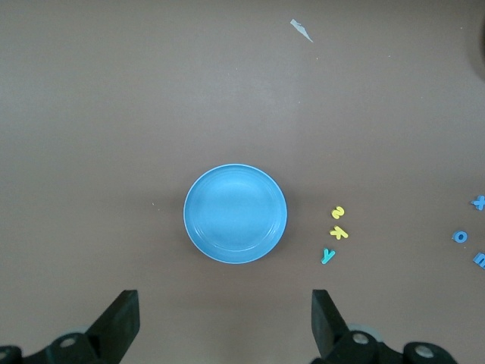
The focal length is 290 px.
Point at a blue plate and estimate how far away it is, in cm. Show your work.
Location: (235, 208)
Opposite edges: (183, 213), (286, 213)
Apparent span = 286 - 183 = 103 px
Physical span: about 19.8 cm
Depth = focal length * physical span / apparent span = 290 * 19.8 / 103 = 55.7 cm
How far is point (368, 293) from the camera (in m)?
0.619
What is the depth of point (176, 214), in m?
0.587
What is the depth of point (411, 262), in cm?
60.9
